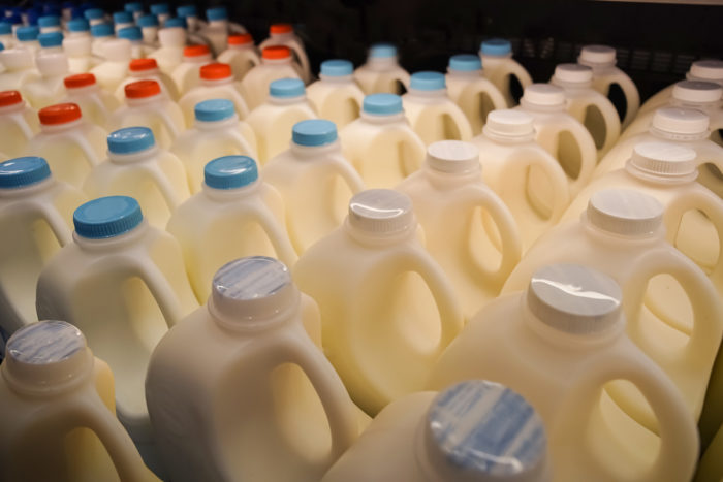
Along whichever side is longest, how long is the blue cap at pixel (106, 217)? Give it in centimeters. Roughly is fine. Number only. 4
Based on this photo, what's the distance between the blue cap at pixel (106, 217) and the plastic milk jug at pixel (379, 298)? Give it in centimeters. Roughly is fine. Number only. 16
Please, the length of the white cap at pixel (574, 298)? Give it in centimeters. Roughly is fine. Number only. 4
Which would the camera see as farther away: the plastic milk jug at pixel (379, 298) or the white cap at pixel (574, 298)? plastic milk jug
